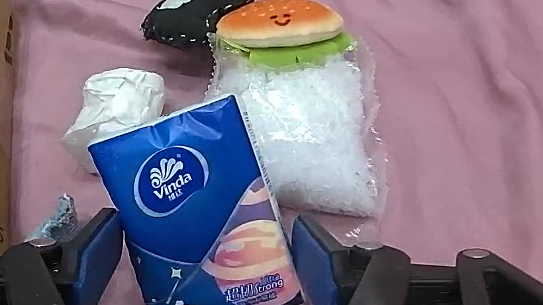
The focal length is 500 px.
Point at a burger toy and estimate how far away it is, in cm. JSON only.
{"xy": [281, 24], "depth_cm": 20.6}
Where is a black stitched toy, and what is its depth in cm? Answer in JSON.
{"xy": [195, 11], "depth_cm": 23.2}
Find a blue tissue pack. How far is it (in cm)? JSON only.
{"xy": [195, 196], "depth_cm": 13.3}
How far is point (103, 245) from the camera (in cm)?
11.7
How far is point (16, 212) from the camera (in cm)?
21.9
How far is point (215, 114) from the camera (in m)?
0.136
